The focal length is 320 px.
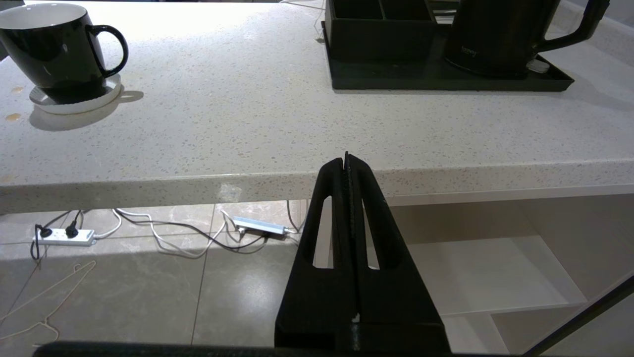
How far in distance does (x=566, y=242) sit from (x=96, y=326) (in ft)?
4.582

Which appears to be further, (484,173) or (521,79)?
(521,79)

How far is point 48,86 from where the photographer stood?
367mm

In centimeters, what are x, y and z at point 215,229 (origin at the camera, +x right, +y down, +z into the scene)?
(-42.3, 20.5, 131.6)

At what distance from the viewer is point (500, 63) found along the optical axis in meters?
0.464

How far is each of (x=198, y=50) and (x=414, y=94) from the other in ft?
1.123

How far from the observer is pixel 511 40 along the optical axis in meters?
0.444

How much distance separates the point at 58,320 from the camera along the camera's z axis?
1.078 metres

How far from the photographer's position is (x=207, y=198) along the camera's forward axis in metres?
0.325

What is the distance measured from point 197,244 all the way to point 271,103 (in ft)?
3.392

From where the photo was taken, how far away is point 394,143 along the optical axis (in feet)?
1.140

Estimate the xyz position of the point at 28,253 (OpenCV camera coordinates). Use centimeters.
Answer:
(-111.9, 28.7, 122.8)

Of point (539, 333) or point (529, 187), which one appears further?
point (539, 333)

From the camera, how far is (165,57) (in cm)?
48.7

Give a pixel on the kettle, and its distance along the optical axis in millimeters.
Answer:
[495,37], 444 millimeters

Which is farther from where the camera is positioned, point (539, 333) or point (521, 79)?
point (539, 333)

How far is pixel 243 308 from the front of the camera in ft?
3.673

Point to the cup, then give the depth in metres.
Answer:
[54, 47], 0.342 metres

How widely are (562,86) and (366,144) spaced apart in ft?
1.126
